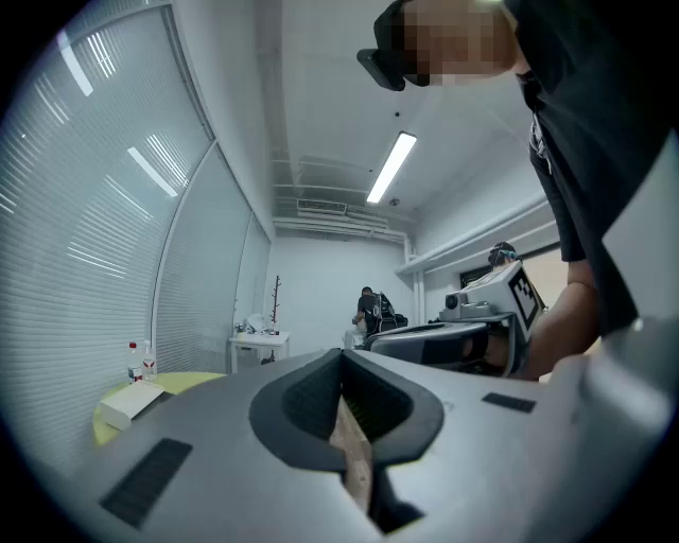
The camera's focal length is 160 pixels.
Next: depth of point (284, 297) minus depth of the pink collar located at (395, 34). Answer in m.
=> not visible
Where along the depth axis is point (357, 174), counting from the camera? Answer in m.
=> 2.63
Point to a strip light, then give the depth in m.
=> (390, 167), 1.80 m
